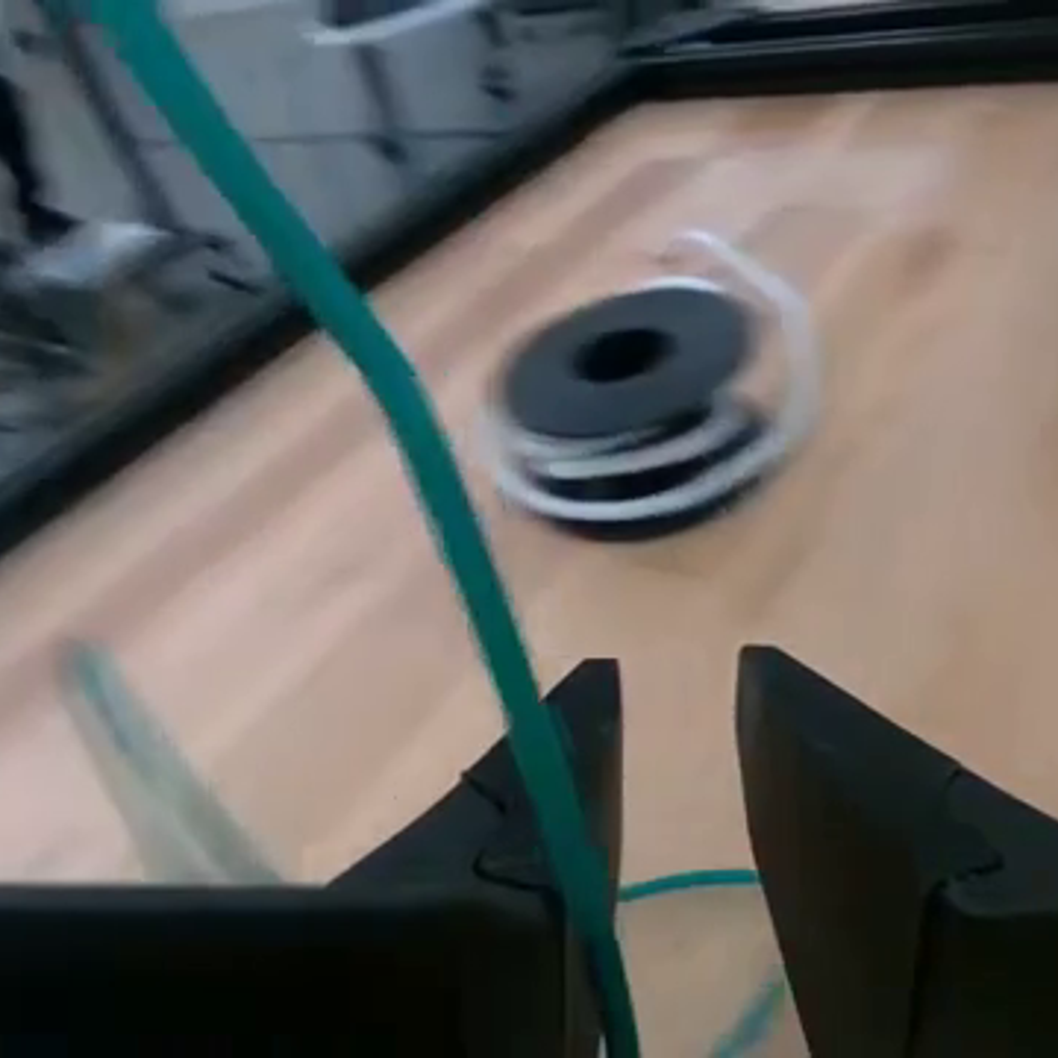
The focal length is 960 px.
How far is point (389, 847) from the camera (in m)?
0.065
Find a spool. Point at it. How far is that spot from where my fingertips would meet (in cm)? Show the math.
Where the fingertips would meet: at (680, 705), depth ≈ 11.0 cm
Spool: at (633, 445), depth ≈ 22.8 cm
Ahead = object depth − fingertip depth = 22.8 − 11.0 = 11.8 cm
Right of the fingertips ≈ 0.0 cm
Down from the fingertips ≈ -4.1 cm
Distance = √(ahead² + right² + down²) = √(11.8² + 0.0² + (-4.1)²) = 12.5 cm
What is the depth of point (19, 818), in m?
0.214
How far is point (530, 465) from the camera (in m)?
0.261
